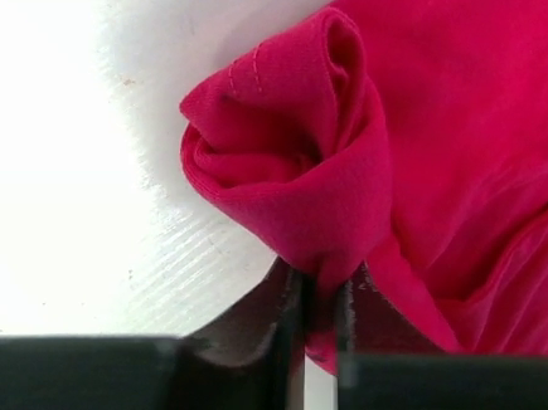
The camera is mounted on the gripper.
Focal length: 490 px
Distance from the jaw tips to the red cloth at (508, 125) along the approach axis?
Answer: Roughly 4.3 centimeters.
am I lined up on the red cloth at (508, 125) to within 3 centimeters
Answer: No.
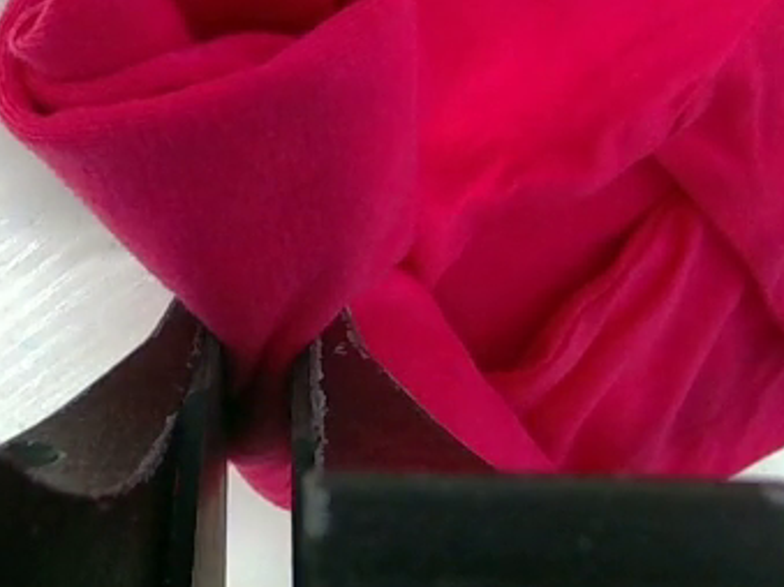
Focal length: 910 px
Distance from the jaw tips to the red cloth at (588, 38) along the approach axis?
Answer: Roughly 4.0 centimeters.
